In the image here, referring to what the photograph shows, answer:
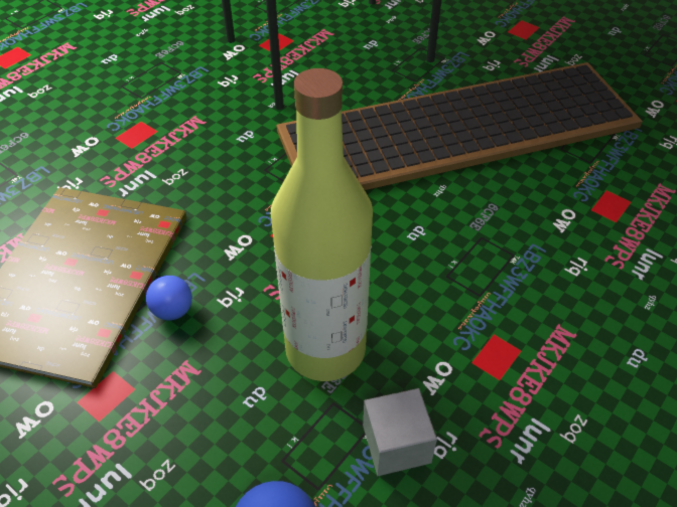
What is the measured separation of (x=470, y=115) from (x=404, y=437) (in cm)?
45.5

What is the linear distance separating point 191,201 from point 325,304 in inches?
11.84

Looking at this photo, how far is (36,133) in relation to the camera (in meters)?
0.866

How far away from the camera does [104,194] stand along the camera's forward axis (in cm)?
79.8

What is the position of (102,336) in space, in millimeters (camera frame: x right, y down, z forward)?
(-220, 77, 661)

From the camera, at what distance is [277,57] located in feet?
2.750

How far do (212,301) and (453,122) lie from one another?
14.69 inches

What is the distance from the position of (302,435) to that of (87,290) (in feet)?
0.860

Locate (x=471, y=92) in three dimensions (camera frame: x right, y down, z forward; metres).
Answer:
(0.170, -0.206, 0.893)

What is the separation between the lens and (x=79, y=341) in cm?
65.8

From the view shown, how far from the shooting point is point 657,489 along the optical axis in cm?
57.6

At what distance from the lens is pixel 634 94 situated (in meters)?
0.919

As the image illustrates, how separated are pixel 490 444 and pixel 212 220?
375 millimetres

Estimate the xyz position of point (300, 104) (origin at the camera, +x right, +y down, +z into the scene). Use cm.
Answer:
(-2.3, -9.3, 43.7)

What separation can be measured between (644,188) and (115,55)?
0.707 metres

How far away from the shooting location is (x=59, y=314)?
2.223ft

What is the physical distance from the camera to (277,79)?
86.1 centimetres

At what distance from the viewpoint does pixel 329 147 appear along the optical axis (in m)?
0.460
